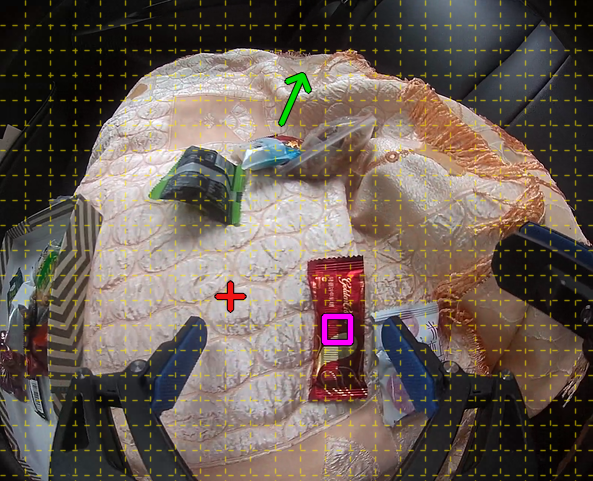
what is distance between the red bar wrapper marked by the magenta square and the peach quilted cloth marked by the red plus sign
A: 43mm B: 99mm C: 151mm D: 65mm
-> D
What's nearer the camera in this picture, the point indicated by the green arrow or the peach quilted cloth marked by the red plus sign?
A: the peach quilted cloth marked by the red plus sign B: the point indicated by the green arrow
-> A
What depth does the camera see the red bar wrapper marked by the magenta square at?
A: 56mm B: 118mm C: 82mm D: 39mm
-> B
